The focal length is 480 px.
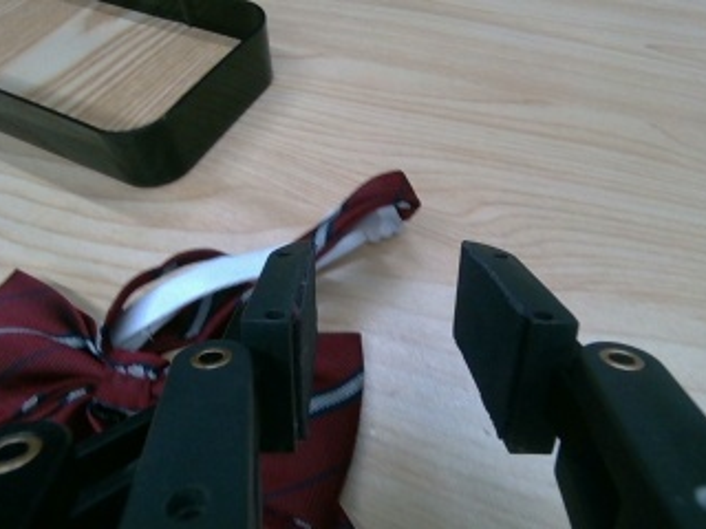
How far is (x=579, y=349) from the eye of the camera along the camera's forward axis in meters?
0.073

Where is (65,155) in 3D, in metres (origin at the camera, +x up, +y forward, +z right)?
(0.047, 0.203, -0.124)

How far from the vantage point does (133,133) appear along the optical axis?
0.561 ft

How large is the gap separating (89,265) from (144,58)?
0.118 meters

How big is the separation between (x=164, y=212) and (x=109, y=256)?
0.027 meters

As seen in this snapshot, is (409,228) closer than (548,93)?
Yes

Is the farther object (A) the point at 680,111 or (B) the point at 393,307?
(A) the point at 680,111

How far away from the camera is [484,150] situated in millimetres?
203

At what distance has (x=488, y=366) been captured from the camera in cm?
8.8

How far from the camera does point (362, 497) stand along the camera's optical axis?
0.131 meters

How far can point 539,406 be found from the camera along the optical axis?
7.8 centimetres

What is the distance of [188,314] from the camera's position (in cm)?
15.4

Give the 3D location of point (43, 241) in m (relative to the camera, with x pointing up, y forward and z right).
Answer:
(0.009, 0.182, -0.120)

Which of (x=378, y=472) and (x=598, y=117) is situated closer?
(x=378, y=472)

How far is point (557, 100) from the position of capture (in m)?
0.221

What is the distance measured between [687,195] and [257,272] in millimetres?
167

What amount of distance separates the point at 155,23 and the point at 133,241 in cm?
13.9
